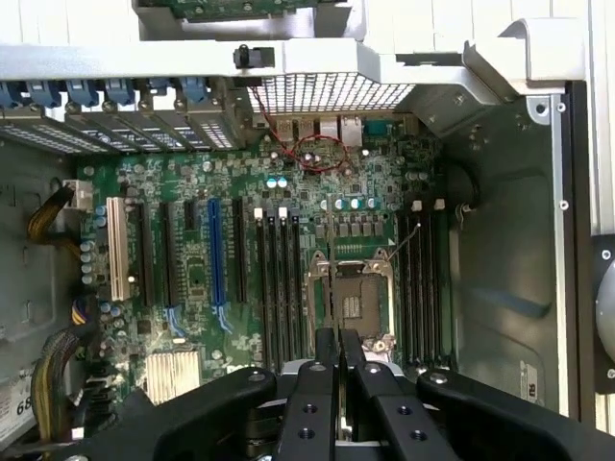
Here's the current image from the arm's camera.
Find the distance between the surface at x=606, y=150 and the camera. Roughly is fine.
The depth is 20 centimetres.

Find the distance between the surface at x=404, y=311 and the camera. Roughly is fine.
The depth is 34 centimetres.

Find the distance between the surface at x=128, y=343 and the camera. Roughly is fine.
The depth is 33 centimetres.

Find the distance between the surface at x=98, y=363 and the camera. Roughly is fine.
The depth is 33 centimetres.

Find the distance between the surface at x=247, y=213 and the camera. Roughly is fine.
The depth is 33 centimetres.

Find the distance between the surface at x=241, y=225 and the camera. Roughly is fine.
The depth is 32 centimetres.

